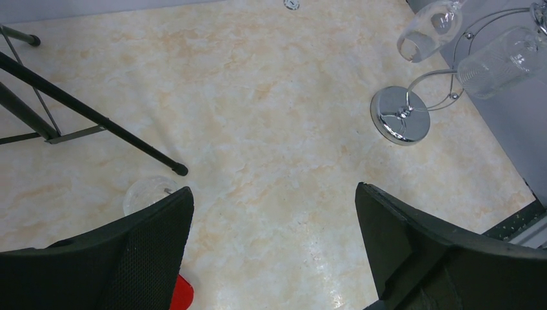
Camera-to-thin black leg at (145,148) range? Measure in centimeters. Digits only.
40.1
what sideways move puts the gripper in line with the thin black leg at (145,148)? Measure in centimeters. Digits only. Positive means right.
-19.2
